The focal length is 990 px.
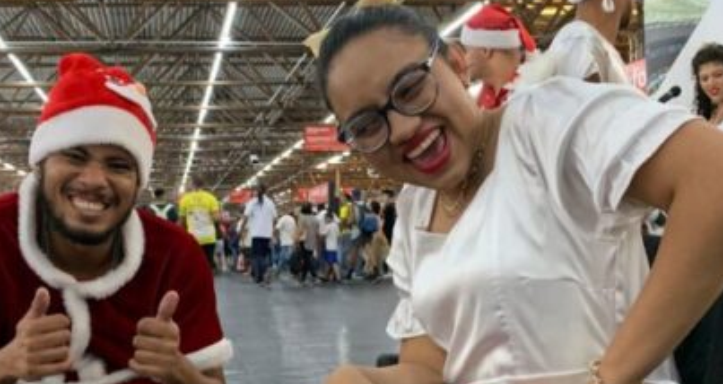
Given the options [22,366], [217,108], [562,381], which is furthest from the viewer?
[217,108]

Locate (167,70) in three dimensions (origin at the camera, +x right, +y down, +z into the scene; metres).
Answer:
(-4.22, -2.65, 22.03)

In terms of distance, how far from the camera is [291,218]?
53.7 ft

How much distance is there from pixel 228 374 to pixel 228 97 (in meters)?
21.2

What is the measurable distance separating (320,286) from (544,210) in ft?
42.3

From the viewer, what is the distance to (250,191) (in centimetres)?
3927

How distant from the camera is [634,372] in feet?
3.85

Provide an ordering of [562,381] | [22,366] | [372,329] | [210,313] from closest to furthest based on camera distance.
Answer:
1. [562,381]
2. [22,366]
3. [210,313]
4. [372,329]

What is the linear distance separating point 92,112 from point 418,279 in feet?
2.54

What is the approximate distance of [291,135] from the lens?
3092cm

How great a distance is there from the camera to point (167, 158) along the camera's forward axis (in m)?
40.5

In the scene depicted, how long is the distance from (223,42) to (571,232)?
14.8 m

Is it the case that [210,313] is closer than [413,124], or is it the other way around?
[413,124]

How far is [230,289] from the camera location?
13.5 metres

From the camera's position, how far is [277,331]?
7.88m

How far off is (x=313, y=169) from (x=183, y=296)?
4029cm

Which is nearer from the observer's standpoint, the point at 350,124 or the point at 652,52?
the point at 350,124

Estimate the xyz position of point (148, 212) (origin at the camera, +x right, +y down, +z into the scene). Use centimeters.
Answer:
(-44, 4, 207)

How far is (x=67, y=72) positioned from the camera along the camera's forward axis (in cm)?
205

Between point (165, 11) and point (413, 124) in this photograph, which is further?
point (165, 11)

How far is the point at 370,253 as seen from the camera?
1547cm

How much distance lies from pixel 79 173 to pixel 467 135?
81 cm

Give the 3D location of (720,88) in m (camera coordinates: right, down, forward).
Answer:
(1.34, -0.38, 3.63)
